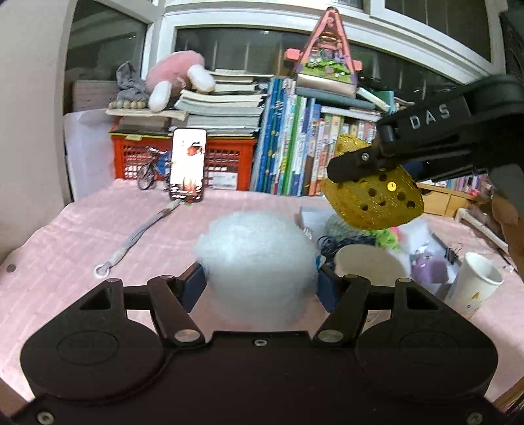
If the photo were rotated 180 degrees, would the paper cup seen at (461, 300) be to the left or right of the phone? Left
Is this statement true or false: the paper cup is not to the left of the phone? True
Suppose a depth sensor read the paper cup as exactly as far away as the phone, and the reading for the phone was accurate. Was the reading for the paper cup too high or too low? Too high
